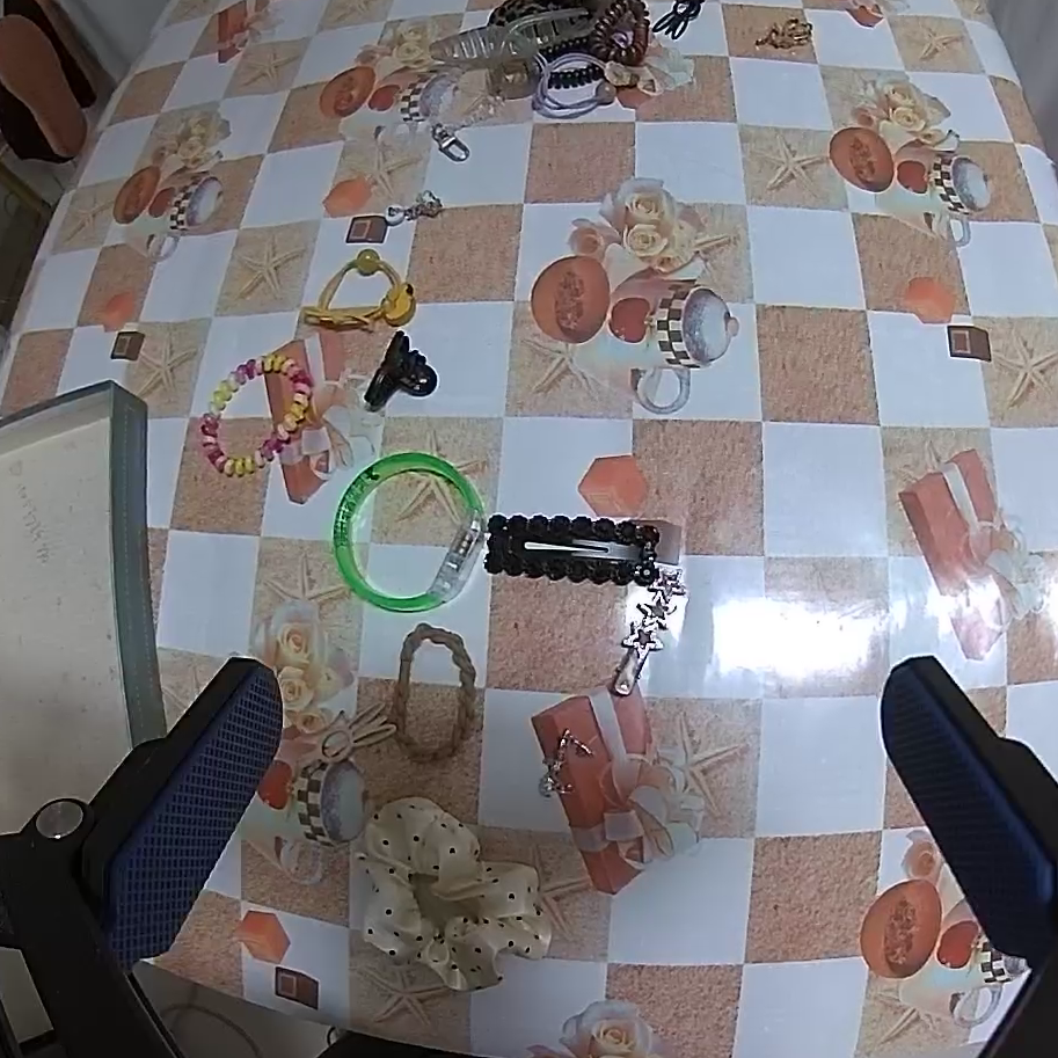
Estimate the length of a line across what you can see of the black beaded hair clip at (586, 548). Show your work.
Real size ~ 7.9 cm
Opposite edges: (485, 541), (655, 554)
Size in pixels = sqrt((655 - 485)**2 + (554 - 541)**2) = 170 px
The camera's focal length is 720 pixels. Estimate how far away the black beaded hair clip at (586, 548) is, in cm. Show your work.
Distance from the camera = focal length * real size / size in pixels = 720 * 7.9 / 170 = 33.5 cm
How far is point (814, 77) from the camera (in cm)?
40.5
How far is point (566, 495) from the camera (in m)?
0.338
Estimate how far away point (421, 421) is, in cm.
35.6
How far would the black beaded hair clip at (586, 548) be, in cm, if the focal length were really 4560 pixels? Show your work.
Distance from the camera = focal length * real size / size in pixels = 4560 * 7.9 / 170 = 211.9 cm
